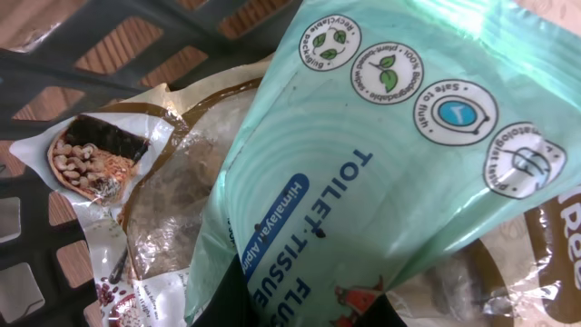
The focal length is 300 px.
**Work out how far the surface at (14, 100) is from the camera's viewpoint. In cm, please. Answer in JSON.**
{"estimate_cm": 8.7}

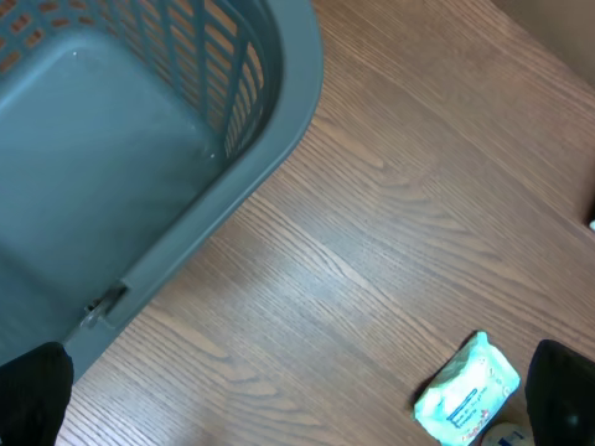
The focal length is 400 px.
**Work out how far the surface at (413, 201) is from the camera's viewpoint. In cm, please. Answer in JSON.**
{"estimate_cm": 48.5}

